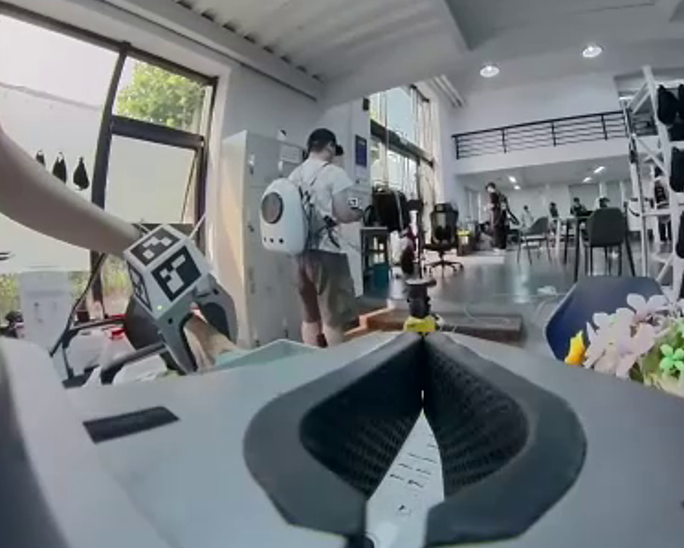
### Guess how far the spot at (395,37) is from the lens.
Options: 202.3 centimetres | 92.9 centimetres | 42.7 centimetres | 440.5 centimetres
202.3 centimetres

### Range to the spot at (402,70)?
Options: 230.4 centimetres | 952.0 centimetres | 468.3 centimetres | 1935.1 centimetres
230.4 centimetres

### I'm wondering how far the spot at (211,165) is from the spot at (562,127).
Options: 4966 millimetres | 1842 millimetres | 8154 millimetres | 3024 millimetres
4966 millimetres

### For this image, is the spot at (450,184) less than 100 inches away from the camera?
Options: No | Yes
No

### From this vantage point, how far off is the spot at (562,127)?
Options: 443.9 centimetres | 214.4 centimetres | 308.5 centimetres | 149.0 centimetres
308.5 centimetres

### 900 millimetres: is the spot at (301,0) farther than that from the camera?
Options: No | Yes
Yes

